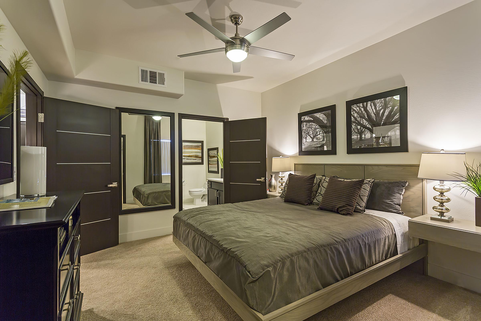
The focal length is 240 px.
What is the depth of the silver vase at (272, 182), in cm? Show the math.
Opposite edges: (272, 174), (272, 192)
Physical size: about 33.3 cm
Size in pixels = 192 - 174 = 18 px
Depth = focal length * physical size / size in pixels = 240 * 33.3 / 18 = 444.0 cm
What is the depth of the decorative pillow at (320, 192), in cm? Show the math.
Opposite edges: (326, 176), (315, 205)
Physical size: about 41.4 cm
Size in pixels = sqrt((326 - 315)^2 + (205 - 176)^2) = 31 px
Depth = focal length * physical size / size in pixels = 240 * 41.4 / 31 = 320.5 cm
